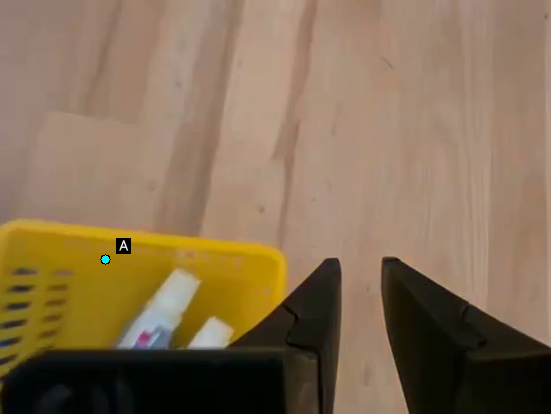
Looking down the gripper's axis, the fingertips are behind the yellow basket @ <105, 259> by sixty-one millimetres.
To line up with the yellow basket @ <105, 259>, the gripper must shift left.
